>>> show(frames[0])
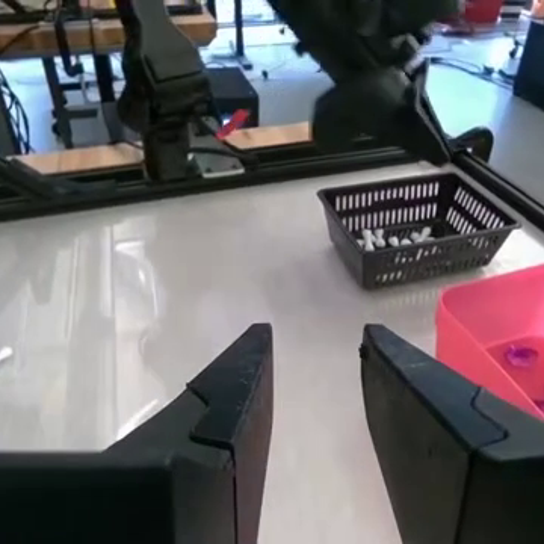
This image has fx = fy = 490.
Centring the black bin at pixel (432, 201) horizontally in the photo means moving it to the left.
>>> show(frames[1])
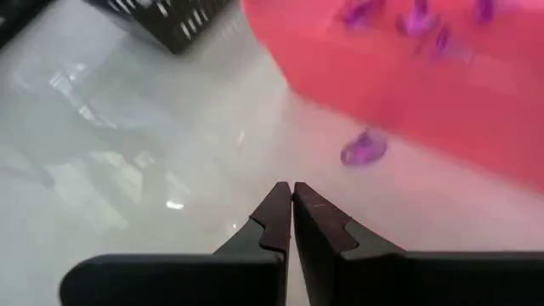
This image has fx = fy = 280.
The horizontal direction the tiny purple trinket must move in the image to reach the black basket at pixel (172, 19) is left.
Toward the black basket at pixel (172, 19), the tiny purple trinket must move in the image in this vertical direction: up.
